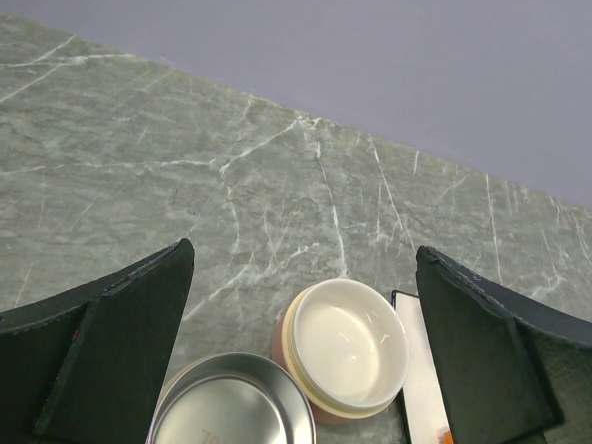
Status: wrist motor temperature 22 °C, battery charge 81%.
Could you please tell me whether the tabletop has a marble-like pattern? Yes, it does.
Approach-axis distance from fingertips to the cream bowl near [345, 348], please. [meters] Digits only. 0.05
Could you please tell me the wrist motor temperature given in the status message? 22 °C
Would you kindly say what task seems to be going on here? The gripper, with its jaws open, seems to be approaching some round containers on a table, perhaps to pick one up.
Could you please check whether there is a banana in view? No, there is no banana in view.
